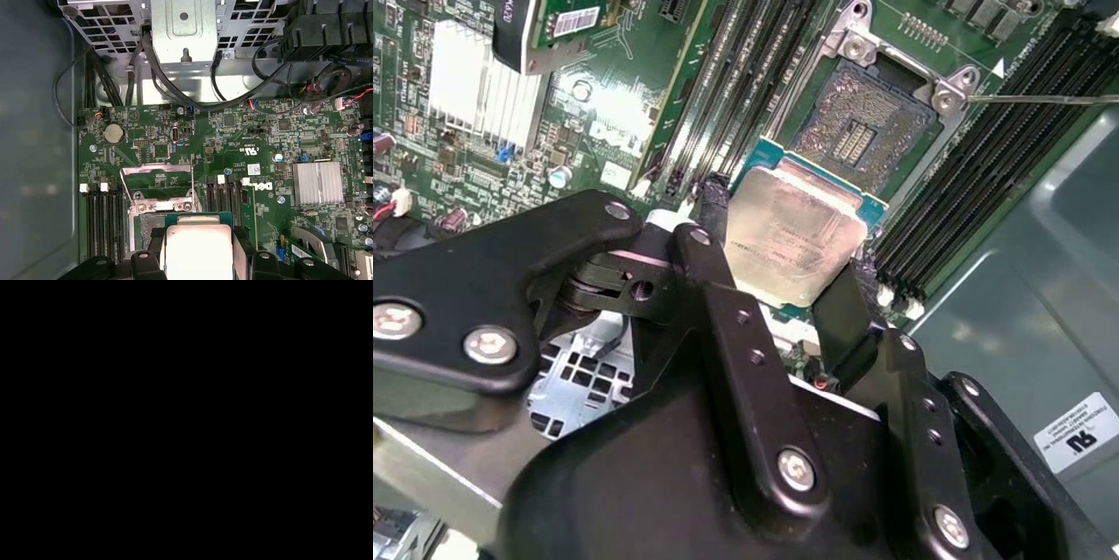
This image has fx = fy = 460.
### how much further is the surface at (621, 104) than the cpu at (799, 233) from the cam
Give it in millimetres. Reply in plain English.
Something like 65 mm.

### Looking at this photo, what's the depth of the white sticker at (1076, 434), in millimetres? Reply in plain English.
Somewhere near 163 mm.

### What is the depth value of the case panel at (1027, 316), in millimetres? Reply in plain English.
Approximately 201 mm.

